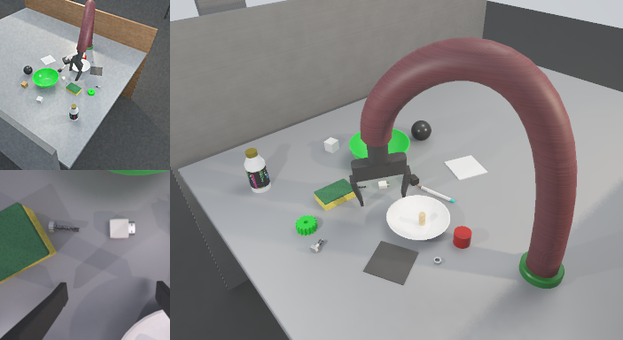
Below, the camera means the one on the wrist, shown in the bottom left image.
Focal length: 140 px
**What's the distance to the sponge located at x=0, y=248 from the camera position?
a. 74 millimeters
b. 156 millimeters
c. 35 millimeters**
b

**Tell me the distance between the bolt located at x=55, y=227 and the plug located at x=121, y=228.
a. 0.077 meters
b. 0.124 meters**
a

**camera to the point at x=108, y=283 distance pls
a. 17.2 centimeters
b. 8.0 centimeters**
a

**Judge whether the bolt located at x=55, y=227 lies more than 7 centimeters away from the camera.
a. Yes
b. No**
a

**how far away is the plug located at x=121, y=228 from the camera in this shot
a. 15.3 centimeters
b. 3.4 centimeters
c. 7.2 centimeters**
a

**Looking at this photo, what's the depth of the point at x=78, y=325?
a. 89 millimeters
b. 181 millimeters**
b

